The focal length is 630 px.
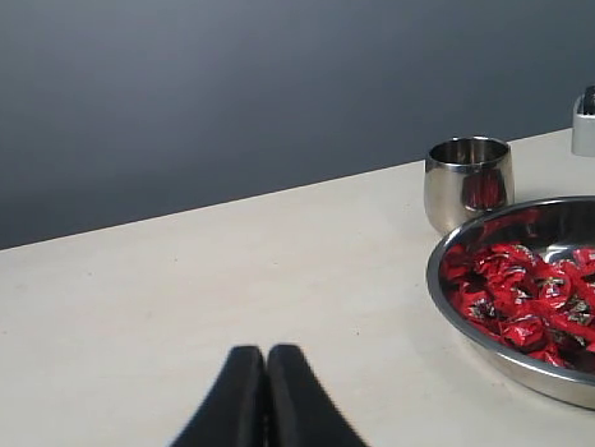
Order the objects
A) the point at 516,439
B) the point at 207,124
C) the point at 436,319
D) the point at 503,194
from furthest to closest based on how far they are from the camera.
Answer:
the point at 207,124
the point at 503,194
the point at 436,319
the point at 516,439

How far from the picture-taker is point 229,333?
504 millimetres

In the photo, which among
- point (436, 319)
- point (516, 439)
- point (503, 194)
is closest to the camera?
point (516, 439)

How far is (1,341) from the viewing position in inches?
20.81

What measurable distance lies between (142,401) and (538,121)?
844 millimetres

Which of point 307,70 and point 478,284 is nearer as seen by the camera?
point 478,284

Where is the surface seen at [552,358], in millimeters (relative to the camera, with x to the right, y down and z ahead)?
(164, 87, 422)

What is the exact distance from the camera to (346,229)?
2.127 ft

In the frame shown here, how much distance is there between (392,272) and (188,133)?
47.0cm

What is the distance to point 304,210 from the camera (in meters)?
0.701

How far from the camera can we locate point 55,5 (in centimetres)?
80.7

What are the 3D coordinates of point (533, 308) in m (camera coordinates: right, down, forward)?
(0.168, 0.061, 0.464)

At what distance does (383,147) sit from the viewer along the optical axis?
101.5 cm

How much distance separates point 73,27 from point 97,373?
53.3cm

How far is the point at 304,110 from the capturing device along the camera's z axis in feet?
3.137

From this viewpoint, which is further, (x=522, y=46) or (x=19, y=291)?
(x=522, y=46)

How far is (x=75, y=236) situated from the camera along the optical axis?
705mm

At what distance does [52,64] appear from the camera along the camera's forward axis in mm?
841

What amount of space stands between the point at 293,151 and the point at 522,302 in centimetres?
56.5

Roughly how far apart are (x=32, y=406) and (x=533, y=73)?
87.6 centimetres

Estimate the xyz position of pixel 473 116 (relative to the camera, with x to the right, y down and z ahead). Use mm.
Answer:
(279, -170, 1028)

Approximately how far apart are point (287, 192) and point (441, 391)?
0.380 metres
